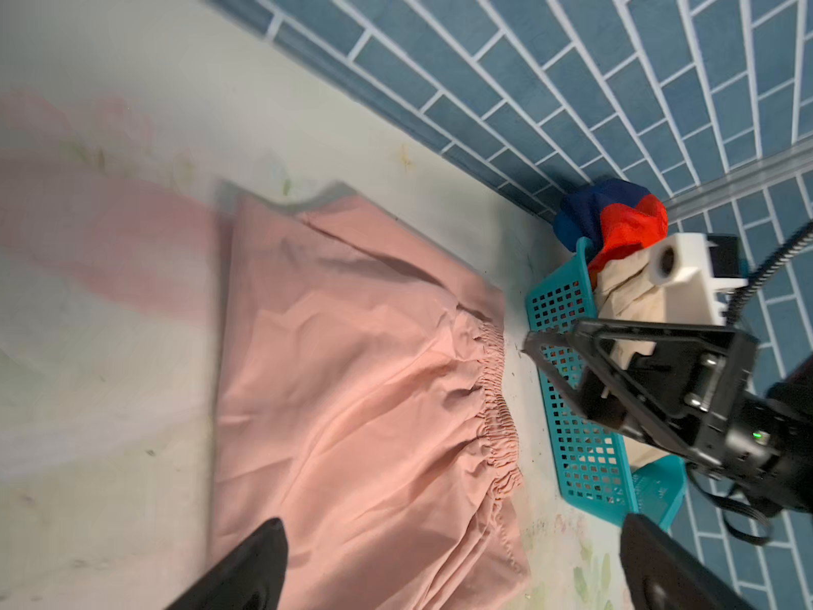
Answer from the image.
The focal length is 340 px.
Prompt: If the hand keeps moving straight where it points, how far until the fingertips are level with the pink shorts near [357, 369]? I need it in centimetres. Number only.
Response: 16.9

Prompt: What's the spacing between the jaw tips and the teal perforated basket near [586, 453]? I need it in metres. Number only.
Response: 0.389

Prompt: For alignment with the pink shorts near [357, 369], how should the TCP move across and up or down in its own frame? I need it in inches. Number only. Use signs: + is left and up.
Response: 2.9, -2.4

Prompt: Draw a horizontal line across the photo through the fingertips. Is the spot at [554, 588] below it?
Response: yes

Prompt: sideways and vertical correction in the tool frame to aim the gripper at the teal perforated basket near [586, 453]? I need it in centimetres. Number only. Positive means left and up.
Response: -17.2, -23.5

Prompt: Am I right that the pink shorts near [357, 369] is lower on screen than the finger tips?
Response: no

